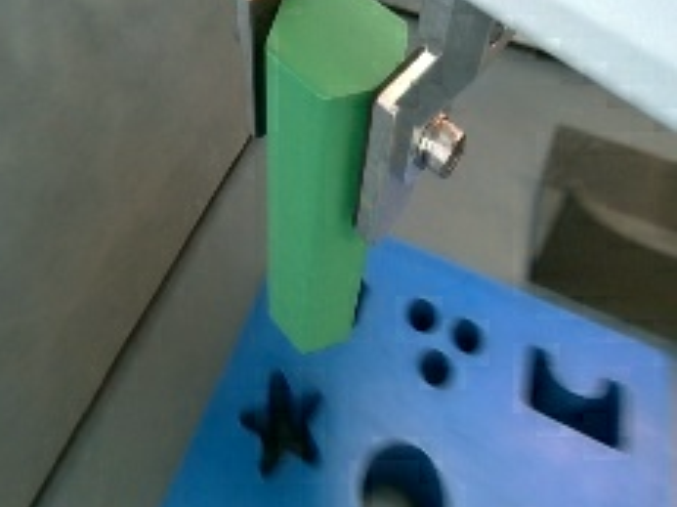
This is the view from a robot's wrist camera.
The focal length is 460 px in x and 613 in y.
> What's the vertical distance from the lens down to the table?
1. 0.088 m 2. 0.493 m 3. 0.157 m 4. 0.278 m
4
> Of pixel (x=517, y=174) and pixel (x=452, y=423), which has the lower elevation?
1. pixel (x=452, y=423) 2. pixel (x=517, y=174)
2
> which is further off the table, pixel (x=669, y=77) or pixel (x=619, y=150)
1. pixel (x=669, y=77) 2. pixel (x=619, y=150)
1
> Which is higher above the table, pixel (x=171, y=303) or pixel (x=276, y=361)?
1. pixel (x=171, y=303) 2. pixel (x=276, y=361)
2
